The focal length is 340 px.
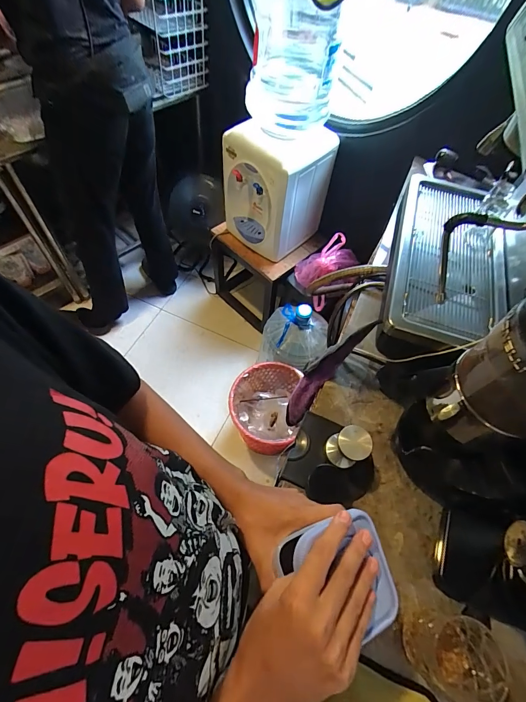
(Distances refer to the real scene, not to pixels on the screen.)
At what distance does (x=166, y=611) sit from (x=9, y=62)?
5.913 ft

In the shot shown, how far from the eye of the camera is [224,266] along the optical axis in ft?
6.616

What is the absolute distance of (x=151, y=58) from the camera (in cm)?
129.9

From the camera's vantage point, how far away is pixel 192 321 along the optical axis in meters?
1.847

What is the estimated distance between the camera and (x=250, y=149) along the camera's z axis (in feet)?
3.652

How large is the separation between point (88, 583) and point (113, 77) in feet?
3.907

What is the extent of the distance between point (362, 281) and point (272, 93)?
25.14 inches

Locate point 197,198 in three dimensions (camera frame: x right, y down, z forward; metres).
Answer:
(-0.331, -0.765, 1.710)

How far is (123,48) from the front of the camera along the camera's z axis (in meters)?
0.888

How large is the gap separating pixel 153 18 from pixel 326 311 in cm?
118.6

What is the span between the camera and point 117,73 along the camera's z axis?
931 mm

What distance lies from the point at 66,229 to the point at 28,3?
847 millimetres

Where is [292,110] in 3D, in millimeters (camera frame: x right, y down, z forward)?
(87, -718, 1016)

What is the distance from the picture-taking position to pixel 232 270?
199.7 centimetres

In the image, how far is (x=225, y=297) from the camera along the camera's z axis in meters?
1.879

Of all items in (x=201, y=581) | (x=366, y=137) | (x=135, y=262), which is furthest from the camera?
(x=135, y=262)

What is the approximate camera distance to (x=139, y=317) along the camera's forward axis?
1.742 metres

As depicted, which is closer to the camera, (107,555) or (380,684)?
(107,555)

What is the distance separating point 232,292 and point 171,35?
1.090 meters

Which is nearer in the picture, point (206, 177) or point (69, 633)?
point (69, 633)

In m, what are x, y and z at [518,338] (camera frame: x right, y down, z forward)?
(0.253, -0.013, 0.336)

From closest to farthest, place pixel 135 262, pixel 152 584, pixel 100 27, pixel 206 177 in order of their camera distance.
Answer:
pixel 152 584 < pixel 100 27 < pixel 206 177 < pixel 135 262

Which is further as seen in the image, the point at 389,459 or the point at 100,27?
the point at 100,27
